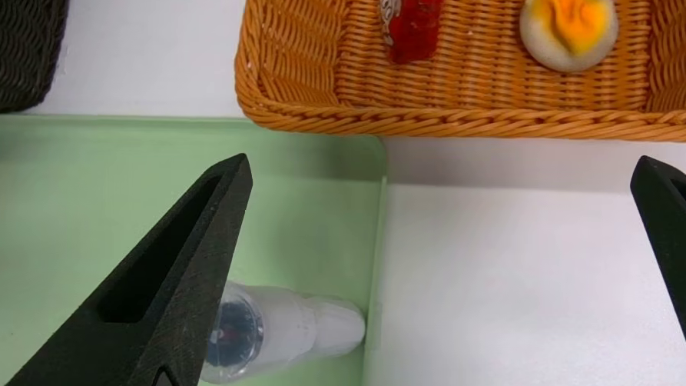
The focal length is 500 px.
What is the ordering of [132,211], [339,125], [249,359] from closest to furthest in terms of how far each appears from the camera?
[249,359], [339,125], [132,211]

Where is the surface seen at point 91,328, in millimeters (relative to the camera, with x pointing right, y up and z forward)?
(-35, -19, 75)

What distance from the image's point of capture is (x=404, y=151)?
1.195ft

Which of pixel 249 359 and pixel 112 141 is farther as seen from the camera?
pixel 112 141

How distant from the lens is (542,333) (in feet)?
1.01

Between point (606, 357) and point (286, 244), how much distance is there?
22.7 centimetres

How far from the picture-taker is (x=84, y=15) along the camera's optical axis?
488mm

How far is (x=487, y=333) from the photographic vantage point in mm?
316

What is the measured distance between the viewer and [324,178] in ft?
1.23

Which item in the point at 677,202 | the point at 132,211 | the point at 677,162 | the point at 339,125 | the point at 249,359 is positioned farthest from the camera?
the point at 132,211

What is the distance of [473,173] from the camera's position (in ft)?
1.14

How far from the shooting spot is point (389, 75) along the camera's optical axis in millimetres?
367

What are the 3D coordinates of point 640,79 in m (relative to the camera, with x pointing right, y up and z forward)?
(0.201, 0.077, 0.316)

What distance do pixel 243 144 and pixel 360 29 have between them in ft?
0.42

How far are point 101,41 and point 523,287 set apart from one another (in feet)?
1.38

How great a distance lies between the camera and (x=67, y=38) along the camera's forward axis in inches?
19.11

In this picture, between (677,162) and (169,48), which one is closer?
(677,162)

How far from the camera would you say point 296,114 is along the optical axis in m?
0.29

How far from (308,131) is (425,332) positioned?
0.499ft

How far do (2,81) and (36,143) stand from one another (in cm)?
5.8

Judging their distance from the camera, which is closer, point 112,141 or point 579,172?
point 579,172

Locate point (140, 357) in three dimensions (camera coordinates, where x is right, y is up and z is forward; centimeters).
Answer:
(-2.7, -2.2, 6.9)
